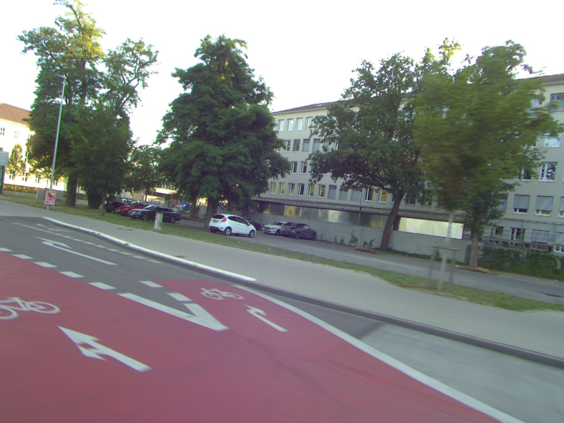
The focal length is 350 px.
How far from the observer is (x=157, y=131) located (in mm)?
46882

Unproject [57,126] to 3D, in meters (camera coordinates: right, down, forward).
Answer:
(-18.31, -6.66, 28.04)

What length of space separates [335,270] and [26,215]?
15754mm

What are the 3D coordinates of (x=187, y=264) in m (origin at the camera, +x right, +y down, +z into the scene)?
(-2.68, 1.44, 9.71)

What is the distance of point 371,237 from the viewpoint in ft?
113

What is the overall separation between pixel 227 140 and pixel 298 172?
24172mm

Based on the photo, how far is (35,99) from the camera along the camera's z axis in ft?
105

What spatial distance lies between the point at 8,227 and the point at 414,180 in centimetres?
2786

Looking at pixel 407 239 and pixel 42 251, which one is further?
pixel 407 239

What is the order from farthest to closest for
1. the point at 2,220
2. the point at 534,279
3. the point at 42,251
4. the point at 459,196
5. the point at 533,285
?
the point at 534,279, the point at 533,285, the point at 2,220, the point at 459,196, the point at 42,251

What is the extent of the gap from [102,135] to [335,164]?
19.2m

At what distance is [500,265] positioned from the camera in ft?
91.1

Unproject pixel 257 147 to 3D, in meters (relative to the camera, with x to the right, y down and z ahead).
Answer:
(-1.88, -4.69, 26.61)

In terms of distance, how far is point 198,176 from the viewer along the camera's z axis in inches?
945

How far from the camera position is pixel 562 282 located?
24.3 m

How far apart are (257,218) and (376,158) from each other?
20.8m

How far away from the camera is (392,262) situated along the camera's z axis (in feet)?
73.6

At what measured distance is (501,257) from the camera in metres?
27.8

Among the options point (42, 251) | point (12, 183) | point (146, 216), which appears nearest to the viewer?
point (42, 251)

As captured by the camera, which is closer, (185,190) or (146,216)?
(185,190)

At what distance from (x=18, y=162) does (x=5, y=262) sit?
71.3 m

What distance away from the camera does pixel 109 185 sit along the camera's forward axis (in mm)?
24512

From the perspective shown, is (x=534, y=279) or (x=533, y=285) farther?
(x=534, y=279)
